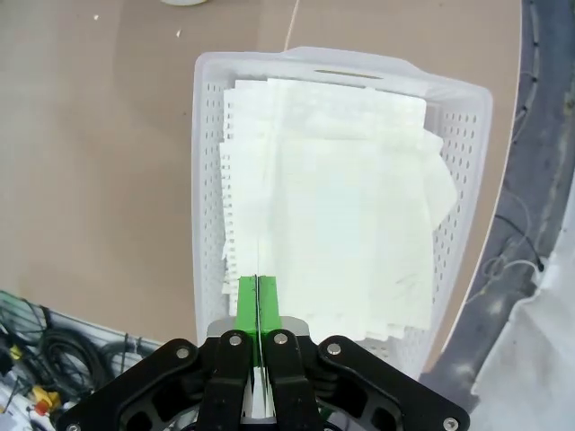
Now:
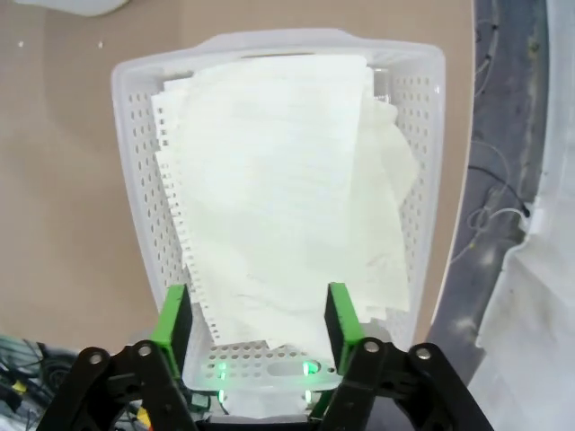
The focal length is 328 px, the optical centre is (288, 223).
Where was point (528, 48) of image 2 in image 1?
[564, 104]
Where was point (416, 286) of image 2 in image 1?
[438, 307]
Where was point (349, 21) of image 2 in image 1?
[410, 55]
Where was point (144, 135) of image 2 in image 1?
[213, 124]
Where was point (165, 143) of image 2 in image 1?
[229, 136]
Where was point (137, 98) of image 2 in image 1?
[213, 88]
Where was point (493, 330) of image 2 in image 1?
[491, 379]
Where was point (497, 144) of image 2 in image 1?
[522, 195]
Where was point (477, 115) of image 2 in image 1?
[506, 164]
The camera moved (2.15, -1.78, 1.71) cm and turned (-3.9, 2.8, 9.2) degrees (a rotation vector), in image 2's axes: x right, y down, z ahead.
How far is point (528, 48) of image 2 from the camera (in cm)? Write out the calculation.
Same point in image 1: (564, 104)
Lens distortion: too large to triangulate
Depth: about 96.7 cm
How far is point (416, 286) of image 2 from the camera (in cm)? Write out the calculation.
Same point in image 1: (438, 307)
Lens distortion: too large to triangulate
Depth: about 24.7 cm
